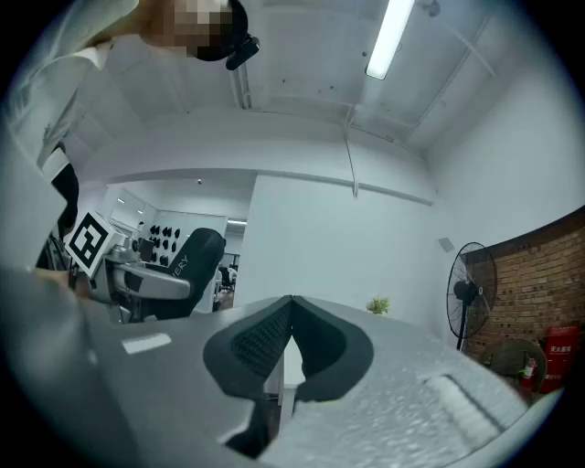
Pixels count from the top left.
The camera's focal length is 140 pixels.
Estimate depth: the spot at pixel (376, 277). In feet, please.
3.6 feet
Depth of the spot at pixel (323, 186) from the viewer (feet)?
4.4 feet
Depth to the spot at pixel (296, 139), please. In feet, please.
4.8 feet
depth of the spot at pixel (214, 205)
In feet, please.
10.4 feet
